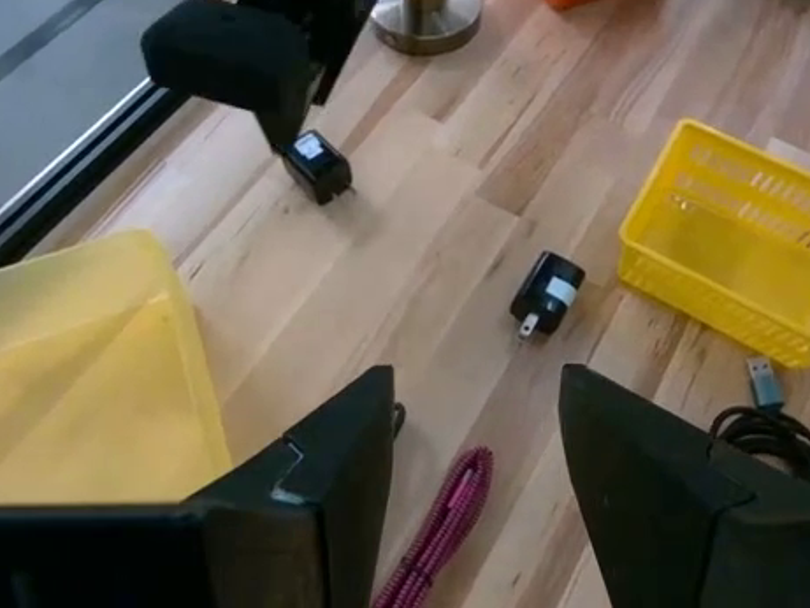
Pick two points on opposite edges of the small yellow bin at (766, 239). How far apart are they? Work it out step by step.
Actual size ≈ 12.1 cm
Edges: (729, 336), (804, 169)
Apparent size = √((804 − 729)² + (336 − 169)²) = 183 px
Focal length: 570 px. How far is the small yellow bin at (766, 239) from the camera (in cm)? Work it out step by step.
Depth = focal length × actual size / apparent size = 570 × 12.1 / 183 = 37.7 cm
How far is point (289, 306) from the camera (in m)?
0.379
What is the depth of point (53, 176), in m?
0.398
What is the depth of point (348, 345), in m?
0.369
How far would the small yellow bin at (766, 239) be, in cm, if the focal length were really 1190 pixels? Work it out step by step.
Depth = focal length × actual size / apparent size = 1190 × 12.1 / 183 = 78.7 cm
